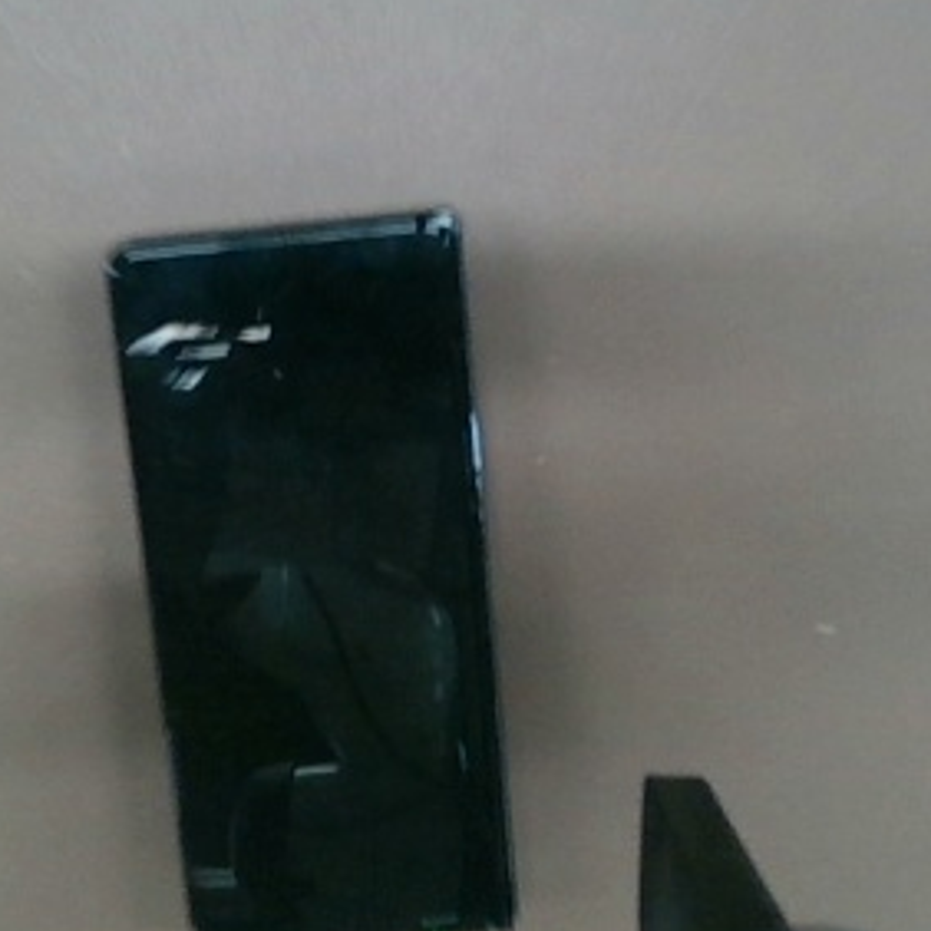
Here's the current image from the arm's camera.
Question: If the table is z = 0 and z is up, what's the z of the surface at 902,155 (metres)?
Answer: 0.000 m.

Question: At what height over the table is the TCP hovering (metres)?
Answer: 0.106 m.

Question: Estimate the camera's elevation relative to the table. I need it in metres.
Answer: 0.258 m.

